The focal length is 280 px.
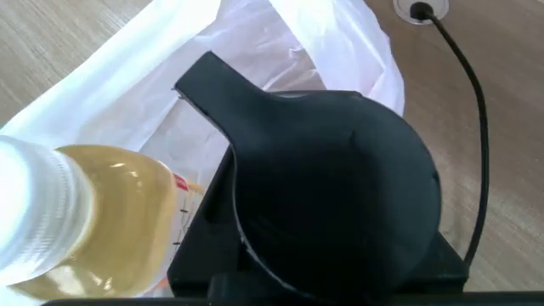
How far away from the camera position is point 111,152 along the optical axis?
0.112 meters

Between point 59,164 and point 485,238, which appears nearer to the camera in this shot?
point 59,164

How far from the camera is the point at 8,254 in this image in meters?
0.071

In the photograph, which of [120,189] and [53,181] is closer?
[53,181]

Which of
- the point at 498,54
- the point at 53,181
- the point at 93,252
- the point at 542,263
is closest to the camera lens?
the point at 53,181

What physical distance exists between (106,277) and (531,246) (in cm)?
31.1

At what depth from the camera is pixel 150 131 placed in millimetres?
257

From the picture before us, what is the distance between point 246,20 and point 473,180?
0.254 metres

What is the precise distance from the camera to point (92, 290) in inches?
4.11

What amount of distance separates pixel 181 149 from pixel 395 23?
0.267m

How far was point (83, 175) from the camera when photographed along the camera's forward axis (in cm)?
9.0

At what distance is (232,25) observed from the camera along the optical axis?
0.260 m

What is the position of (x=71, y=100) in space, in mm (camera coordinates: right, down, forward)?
(-150, -38, 205)

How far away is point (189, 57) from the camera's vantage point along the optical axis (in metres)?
0.255

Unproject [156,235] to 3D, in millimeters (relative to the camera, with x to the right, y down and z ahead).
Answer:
(-47, 35, 114)

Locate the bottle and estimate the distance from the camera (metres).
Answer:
(93, 222), 0.094 metres

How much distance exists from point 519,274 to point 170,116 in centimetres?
33.0

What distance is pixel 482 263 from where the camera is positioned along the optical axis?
0.742ft
